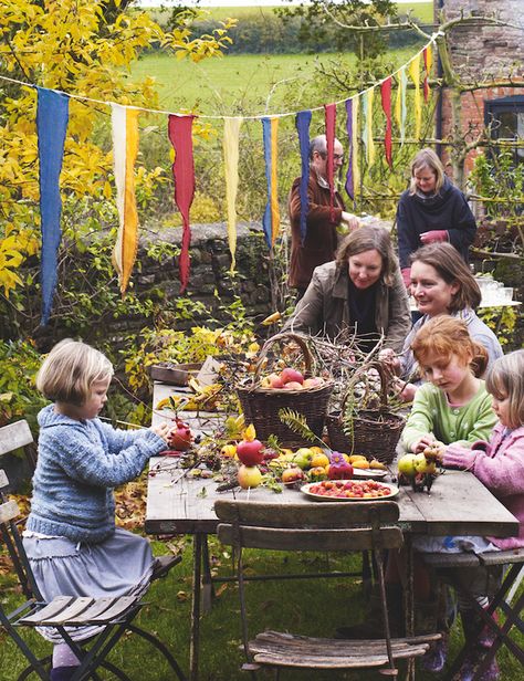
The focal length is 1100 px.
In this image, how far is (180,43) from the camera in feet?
21.4

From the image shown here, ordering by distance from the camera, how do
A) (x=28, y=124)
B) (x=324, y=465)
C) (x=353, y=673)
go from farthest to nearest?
1. (x=28, y=124)
2. (x=353, y=673)
3. (x=324, y=465)

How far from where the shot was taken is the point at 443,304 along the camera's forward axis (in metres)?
4.85

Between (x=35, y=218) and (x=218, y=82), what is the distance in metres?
14.8

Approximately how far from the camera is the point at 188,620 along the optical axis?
16.7ft

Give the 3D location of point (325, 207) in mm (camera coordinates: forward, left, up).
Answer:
(7281, -422, 884)

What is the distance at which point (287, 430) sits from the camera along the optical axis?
3998 millimetres

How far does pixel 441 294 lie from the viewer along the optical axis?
483 centimetres

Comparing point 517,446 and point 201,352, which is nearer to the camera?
point 517,446

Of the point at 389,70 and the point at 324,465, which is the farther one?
the point at 389,70

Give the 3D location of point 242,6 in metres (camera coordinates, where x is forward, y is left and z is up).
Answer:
(23.16, 0.41, 7.06)

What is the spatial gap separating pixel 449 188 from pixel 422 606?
416 cm

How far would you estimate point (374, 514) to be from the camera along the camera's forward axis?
3154 millimetres

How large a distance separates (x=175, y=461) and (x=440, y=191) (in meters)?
4.18

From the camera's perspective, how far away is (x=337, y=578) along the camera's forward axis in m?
5.62

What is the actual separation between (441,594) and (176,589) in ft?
5.65

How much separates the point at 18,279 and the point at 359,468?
2556mm

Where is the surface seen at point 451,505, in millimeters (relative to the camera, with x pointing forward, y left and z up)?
(3439, -594, -518)

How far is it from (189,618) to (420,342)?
6.31 ft

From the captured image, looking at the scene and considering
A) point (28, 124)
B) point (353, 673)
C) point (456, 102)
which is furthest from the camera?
point (456, 102)

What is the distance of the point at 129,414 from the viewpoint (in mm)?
8109

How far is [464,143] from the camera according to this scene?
1070 cm

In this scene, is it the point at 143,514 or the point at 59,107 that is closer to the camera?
the point at 59,107
